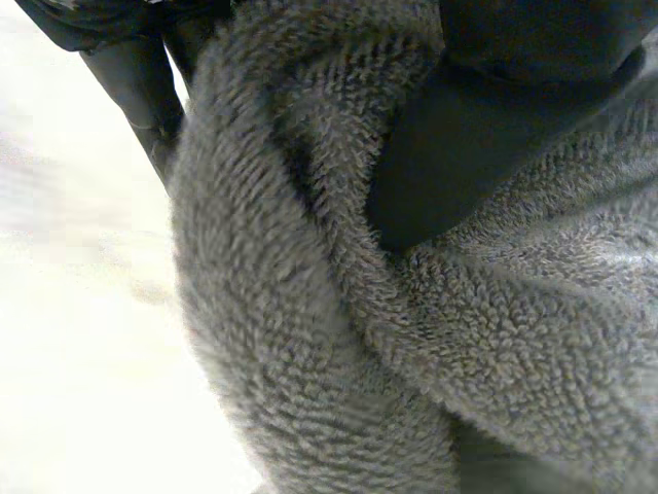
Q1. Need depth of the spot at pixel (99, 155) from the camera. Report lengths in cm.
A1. 55.4 cm

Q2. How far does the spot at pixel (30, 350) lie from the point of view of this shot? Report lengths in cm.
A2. 48.5 cm

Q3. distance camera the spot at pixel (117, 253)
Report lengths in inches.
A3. 21.9 in

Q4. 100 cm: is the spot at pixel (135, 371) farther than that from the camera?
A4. no

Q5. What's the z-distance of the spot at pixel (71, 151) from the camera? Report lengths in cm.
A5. 53.3 cm

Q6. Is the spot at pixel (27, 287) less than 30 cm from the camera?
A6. no

